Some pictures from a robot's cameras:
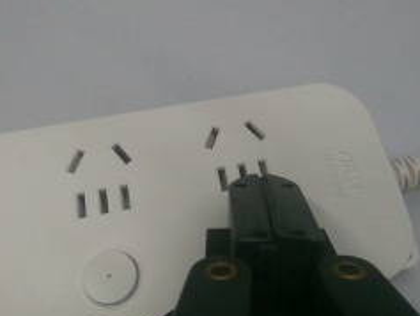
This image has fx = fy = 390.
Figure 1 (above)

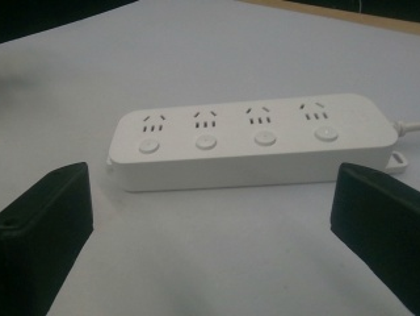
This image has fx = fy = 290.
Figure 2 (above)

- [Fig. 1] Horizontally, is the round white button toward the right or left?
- Left.
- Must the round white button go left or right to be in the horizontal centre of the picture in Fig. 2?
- Left.
